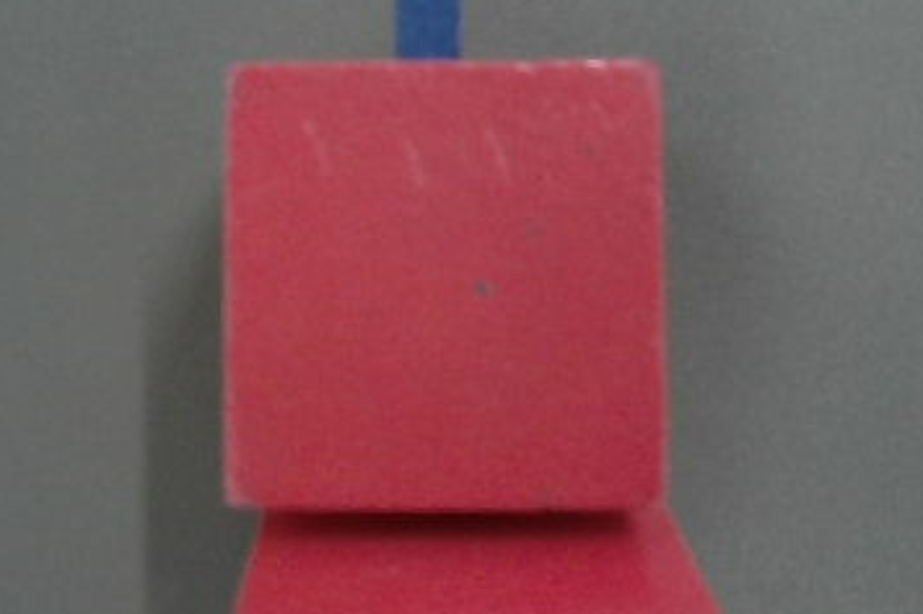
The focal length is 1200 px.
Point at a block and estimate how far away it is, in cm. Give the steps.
Location: (444, 237)
Endpoints: (441, 62), (446, 507)
Size in the image = √((446 − 441)² + (507 − 62)²) = 445 px
True size ≈ 5.0 cm
Depth = focal length × true size / size in the image = 1200 × 5.0 / 445 = 13.5 cm
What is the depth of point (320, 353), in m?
0.135
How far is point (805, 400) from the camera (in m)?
0.183
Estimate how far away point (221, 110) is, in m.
0.186
